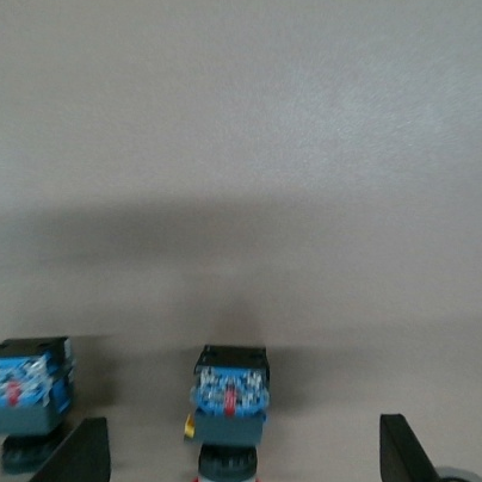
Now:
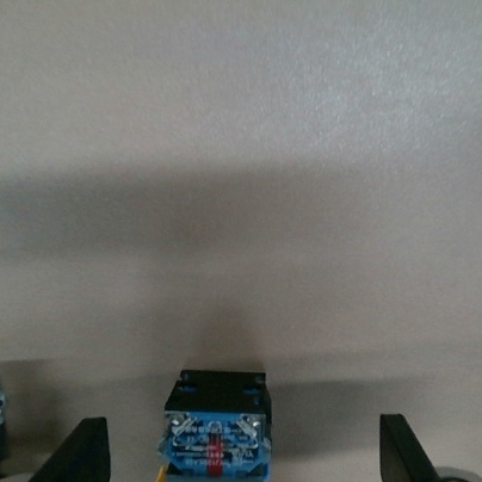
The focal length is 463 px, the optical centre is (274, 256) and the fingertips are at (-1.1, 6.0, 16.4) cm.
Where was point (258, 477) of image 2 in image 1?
[259, 418]
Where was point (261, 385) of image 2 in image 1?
[263, 355]
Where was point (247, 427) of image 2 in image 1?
[252, 380]
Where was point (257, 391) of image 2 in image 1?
[259, 358]
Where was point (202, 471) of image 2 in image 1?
[220, 412]
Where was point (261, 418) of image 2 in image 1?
[263, 373]
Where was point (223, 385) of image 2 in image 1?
[235, 353]
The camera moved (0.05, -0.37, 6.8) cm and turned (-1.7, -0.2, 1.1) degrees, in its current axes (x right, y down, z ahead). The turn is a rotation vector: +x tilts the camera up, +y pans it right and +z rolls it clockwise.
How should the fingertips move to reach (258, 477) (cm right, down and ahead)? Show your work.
Same point in image 1: (259, 418)
Lens distortion: small
Without the rotation = (259, 418) rotated by (1.7, 0.2, -1.1) degrees = (264, 403)
Disparity in y = 403 − 477 = -74 px
Pixels from centre = 403 − 256 = 147 px
Depth = (focal length × move down − pixels from centre × move ahead) / disparity = (463 × (-0.37) − 147 × 6.8) / (-74) = (-171.31 − 999.6) / (-74) = -1170.91 / (-74) = 15.8 cm
Right of the camera = (x − centre x) × depth / focal length = (258 − 274) × 15.8 / 463 = -0.5 cm
Down from the camera = (y − centre y) × depth / focal length = (477 − 256) × 15.8 / 463 = 7.5 cm
Offset = (right, down, depth) − fingertips = (-0.5, 7.5, 15.8) − (-1.1, 6.0, 16.4) = (0.6, 1.5, -0.6) cm
Between the fingers? maybe
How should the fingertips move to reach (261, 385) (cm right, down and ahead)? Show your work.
Same point in image 1: (263, 355)
Lens distortion: small
Without the rotation = (263, 355) rotated by (1.7, 0.2, -1.1) degrees = (266, 341)
Disparity in y = 341 − 385 = -44 px
Pixels from centre = 341 − 256 = 85 px
Depth = (focal length × move down − pixels from centre × move ahead) / disparity = (463 × (-0.37) − 85 × 6.8) / (-44) = (-171.31 − 578) / (-44) = -749.31 / (-44) = 17.0 cm
Right of the camera = (x − centre x) × depth / focal length = (261 − 274) × 17.0 / 463 = -0.5 cm
Down from the camera = (y − centre y) × depth / focal length = (385 − 256) × 17.0 / 463 = 4.7 cm
Offset = (right, down, depth) − fingertips = (-0.5, 4.7, 17.0) − (-1.1, 6.0, 16.4) = (0.6, -1.3, 0.6) cm
Between the fingers? maybe
